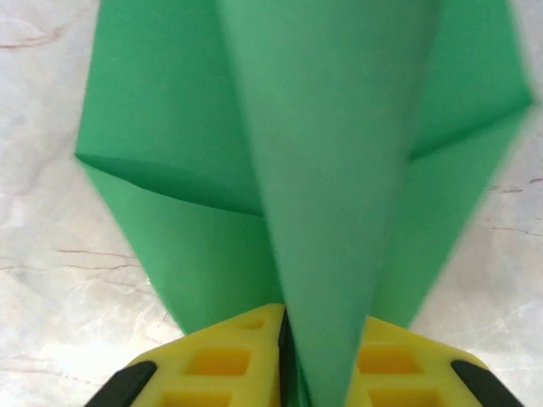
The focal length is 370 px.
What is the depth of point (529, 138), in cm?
7.5
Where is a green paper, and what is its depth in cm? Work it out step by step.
Pixel: (193, 54)
Endpoints: (92, 180), (487, 180)
Size in the image = 487 - 92 = 395 px
Actual size: about 8.8 cm
Distance = focal length * actual size / size in the image = 370 * 8.8 / 395 = 8.2 cm
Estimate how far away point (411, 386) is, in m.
0.056
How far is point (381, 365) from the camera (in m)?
0.069
